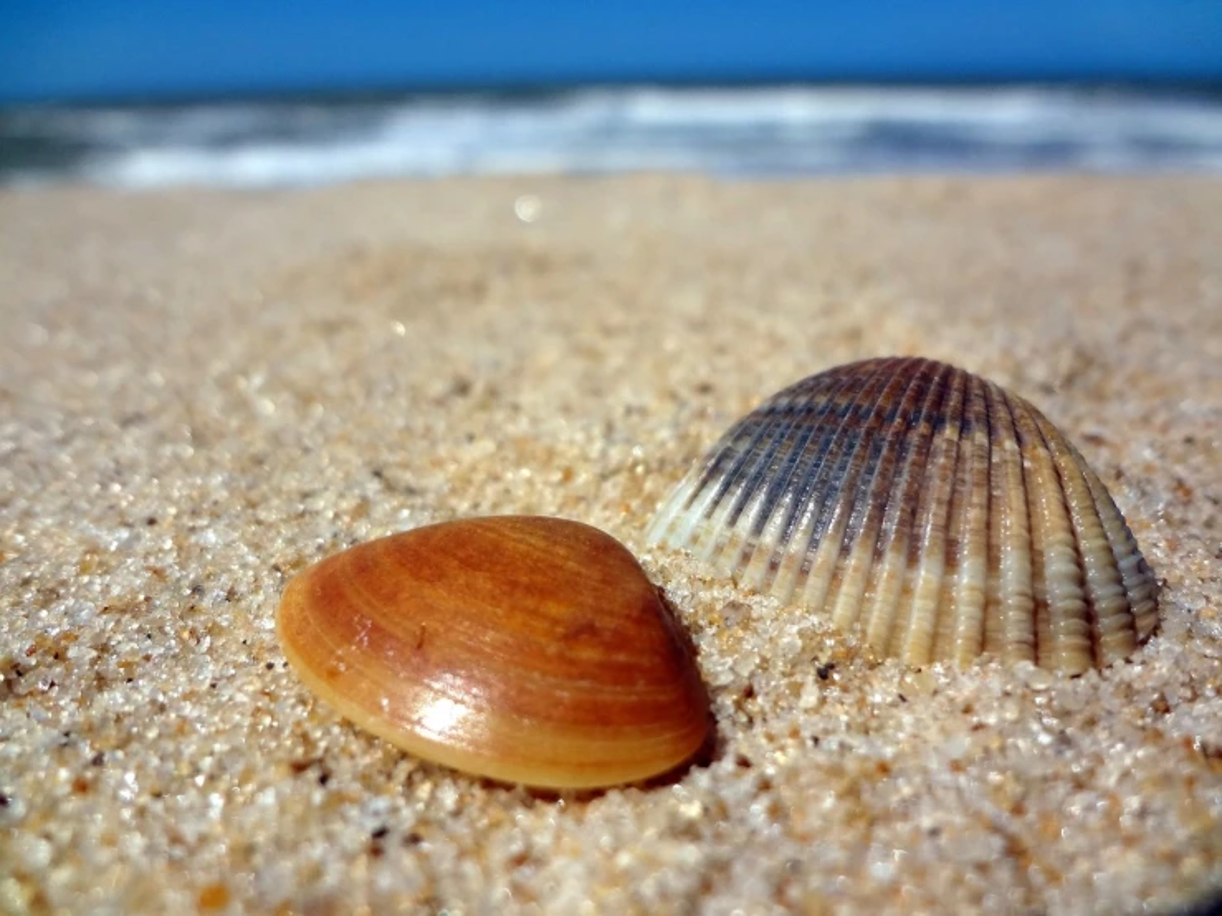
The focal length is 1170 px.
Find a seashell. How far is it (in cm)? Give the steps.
Location: (920, 518)
Endpoints: (706, 458), (1153, 587)
Span in pixels = √((1153 - 706)² + (587 - 458)²) = 465 px
Real span ≈ 3.1 cm
Depth = focal length × real span / span in pixels = 1170 × 3.1 / 465 = 7.8 cm
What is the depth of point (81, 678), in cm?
7.8
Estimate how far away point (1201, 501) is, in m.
0.096
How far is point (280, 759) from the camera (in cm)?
7.2
